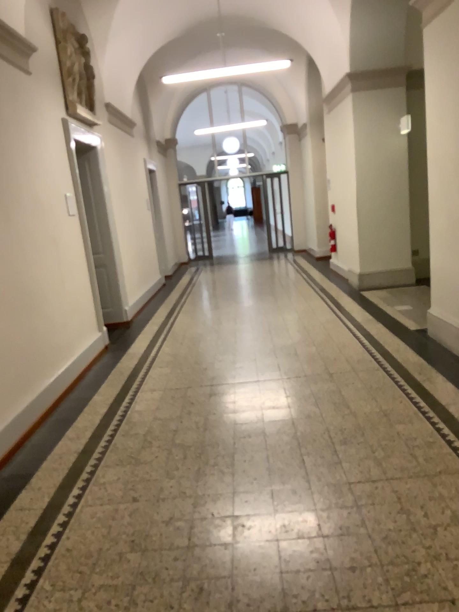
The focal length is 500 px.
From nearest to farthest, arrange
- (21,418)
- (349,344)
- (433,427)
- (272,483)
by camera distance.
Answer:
(272,483), (433,427), (21,418), (349,344)

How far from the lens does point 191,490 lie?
2.68 meters

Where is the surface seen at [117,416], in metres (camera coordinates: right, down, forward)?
(-0.85, 0.84, 3.75)

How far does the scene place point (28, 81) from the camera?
13.9 feet

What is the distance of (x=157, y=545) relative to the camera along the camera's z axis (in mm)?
2271

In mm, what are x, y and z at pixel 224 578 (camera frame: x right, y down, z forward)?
(-23, 1109, 2029)

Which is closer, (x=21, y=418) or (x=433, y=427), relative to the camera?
(x=433, y=427)

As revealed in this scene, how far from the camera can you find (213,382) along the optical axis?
13.9 feet

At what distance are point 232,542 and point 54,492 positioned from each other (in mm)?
1112

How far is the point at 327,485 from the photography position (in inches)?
102

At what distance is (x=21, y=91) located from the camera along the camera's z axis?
4.09 meters

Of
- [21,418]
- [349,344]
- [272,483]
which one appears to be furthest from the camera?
[349,344]

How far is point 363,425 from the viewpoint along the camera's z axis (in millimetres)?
3205

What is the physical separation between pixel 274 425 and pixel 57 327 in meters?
2.20

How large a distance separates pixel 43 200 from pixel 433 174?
3428mm

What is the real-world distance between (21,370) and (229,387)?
5.23ft

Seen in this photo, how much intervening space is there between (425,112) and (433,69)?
38cm

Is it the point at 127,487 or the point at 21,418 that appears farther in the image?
the point at 21,418

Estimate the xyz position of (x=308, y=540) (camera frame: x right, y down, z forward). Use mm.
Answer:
(342, 1036, 2203)

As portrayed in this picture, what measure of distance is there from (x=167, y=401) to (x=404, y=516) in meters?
2.09

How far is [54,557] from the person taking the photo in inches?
89.0

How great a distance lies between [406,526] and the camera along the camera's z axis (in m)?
2.23

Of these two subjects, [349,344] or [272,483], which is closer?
[272,483]
